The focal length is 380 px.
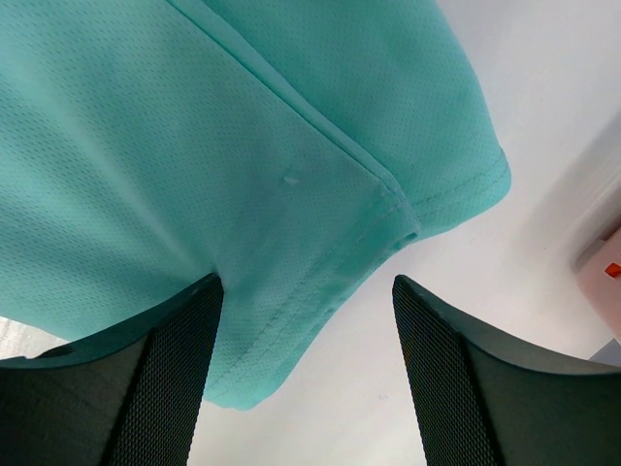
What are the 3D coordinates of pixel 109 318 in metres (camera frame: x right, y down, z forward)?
(-0.077, 0.033, 0.142)

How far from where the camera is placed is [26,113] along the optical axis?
0.10m

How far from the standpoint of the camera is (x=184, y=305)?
10.5 centimetres

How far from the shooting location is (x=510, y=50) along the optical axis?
0.431 feet

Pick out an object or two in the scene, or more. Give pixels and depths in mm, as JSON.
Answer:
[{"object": "t-shirt", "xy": [291, 194], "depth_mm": 136}]

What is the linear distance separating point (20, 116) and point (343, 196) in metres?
0.10

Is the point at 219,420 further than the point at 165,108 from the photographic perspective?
Yes

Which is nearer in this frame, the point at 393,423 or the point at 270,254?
the point at 270,254

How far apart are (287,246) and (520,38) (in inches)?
4.33

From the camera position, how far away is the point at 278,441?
23.3 centimetres

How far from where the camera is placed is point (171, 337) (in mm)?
94

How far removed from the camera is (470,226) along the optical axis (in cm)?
17.5

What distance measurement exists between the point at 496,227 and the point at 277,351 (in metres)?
0.12

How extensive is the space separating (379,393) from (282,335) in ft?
0.35

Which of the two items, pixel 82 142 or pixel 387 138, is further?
pixel 387 138

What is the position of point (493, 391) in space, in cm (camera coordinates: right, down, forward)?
(3.1, 2.8, 6.5)

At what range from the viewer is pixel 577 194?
18.3cm

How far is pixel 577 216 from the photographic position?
0.634 ft
